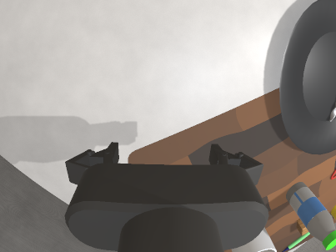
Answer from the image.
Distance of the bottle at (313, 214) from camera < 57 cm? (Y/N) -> Y
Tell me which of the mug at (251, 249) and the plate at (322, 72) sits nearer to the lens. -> plate
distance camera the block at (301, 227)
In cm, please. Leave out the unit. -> 36.2
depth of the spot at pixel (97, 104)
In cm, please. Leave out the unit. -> 24.2
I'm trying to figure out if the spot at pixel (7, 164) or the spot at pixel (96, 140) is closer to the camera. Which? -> spot at pixel (96, 140)
